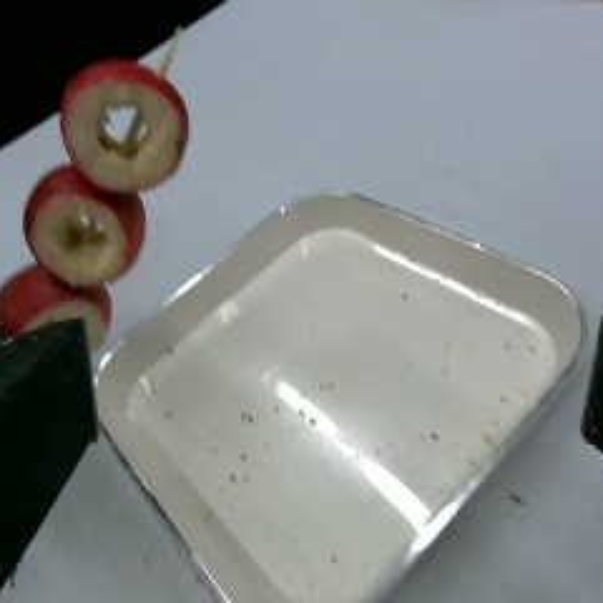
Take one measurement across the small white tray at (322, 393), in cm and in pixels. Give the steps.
Actual span ≈ 15.0 cm
Edge pixels: (184, 546), (450, 235)
Apparent span = sqrt((450 - 184)^2 + (546 - 235)^2) = 409 px
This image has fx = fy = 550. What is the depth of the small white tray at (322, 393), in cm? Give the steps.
Depth = focal length * actual span / apparent span = 550 * 15.0 / 409 = 20.2 cm
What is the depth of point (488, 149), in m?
0.276
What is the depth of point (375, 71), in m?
0.365
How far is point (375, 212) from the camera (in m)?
0.247
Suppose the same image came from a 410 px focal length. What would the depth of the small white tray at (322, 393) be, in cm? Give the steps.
Depth = focal length * actual span / apparent span = 410 * 15.0 / 409 = 15.0 cm
